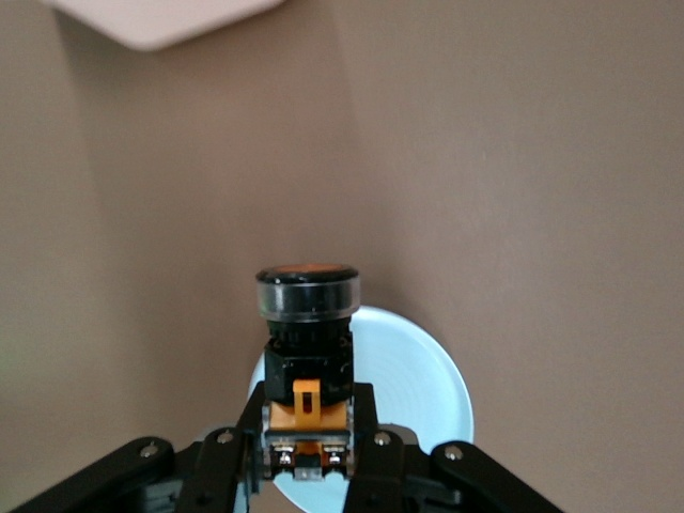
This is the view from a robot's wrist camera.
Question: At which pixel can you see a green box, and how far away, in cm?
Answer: I can't see the green box here.

Question: Estimate depth: point column 633, row 457.
Answer: Point column 633, row 457 sits about 32.8 cm away.

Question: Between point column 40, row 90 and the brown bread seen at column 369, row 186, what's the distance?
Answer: I can't spot any brown bread.

Question: The blue plate seen at column 428, row 390 — depth?
Answer: 34.1 cm from the camera.

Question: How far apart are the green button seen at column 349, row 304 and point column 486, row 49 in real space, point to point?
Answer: I'd need a view that shows the green button, and this one doesn't.

Question: I'm checking: point column 44, row 389 further than 58 cm from the camera? Write 1 for yes and 0 for no.
Answer: 0

